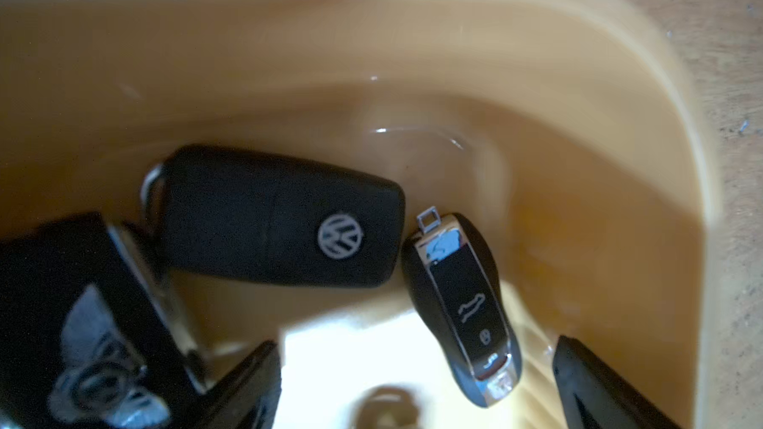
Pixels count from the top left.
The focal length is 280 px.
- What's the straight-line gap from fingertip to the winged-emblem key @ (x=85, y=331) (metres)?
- 0.086 metres
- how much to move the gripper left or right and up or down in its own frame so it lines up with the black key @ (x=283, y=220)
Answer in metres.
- left 0.037 metres, up 0.045 metres
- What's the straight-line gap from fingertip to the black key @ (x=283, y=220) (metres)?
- 0.059 metres
